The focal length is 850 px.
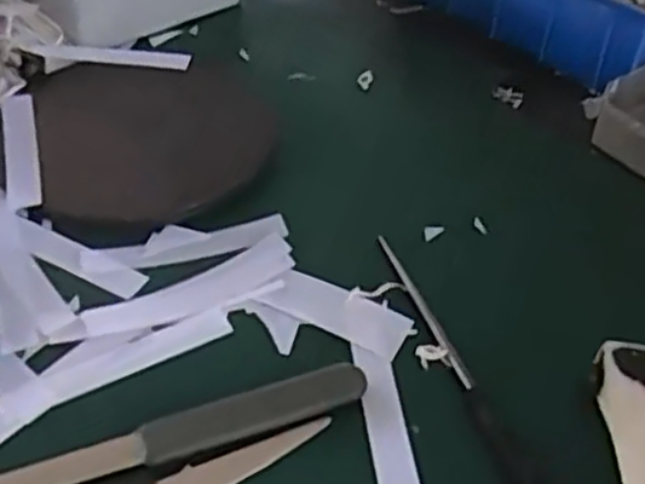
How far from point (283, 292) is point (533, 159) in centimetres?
22.3

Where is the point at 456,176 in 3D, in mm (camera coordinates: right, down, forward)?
(97, -48, 604)

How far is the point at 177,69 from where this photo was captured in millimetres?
682

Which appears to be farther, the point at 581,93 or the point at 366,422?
the point at 581,93

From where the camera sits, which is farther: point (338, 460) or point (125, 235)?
point (125, 235)

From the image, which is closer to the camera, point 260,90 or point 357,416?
point 357,416

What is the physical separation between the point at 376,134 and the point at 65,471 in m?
0.33

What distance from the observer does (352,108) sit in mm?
664

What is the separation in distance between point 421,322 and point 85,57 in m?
0.35

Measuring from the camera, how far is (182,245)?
54.8cm

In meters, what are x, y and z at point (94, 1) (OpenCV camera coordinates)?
(-0.184, -0.196, 0.698)

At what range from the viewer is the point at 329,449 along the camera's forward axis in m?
0.44

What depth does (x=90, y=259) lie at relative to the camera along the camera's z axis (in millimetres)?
539

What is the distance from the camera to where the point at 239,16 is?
0.76 m

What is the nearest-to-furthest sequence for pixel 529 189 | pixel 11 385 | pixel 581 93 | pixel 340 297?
pixel 11 385 → pixel 340 297 → pixel 529 189 → pixel 581 93

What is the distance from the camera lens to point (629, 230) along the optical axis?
57.4 cm

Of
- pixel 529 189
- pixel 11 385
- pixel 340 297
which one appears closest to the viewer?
pixel 11 385

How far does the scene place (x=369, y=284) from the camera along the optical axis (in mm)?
522

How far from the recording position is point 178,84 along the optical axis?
2.231ft

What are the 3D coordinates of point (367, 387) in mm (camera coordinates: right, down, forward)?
(25, 80, 469)

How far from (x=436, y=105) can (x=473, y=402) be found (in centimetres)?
28.5

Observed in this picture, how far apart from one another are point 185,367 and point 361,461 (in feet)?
0.38

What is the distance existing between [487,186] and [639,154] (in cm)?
11.6
